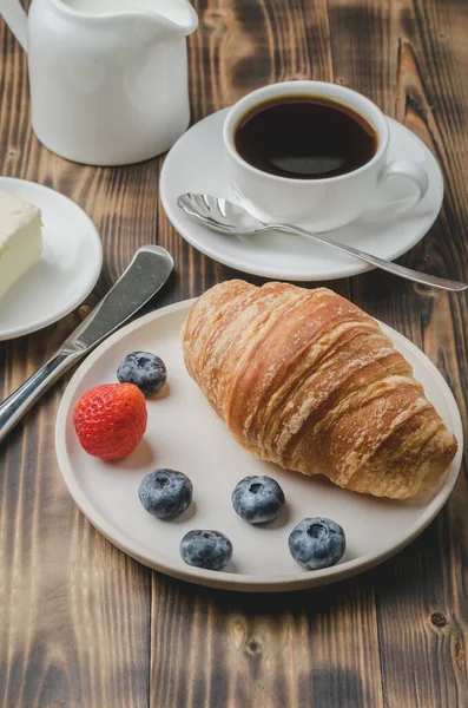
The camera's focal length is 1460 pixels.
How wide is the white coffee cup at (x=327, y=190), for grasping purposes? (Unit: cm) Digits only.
7.9
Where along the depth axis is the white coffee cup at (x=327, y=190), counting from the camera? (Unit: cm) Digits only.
78.3
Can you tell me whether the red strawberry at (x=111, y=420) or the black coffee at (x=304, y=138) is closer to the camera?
red strawberry
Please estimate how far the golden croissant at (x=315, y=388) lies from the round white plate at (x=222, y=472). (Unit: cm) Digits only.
6.7
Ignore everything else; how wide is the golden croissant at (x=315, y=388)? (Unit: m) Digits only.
0.081
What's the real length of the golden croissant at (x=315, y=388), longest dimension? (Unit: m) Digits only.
0.138
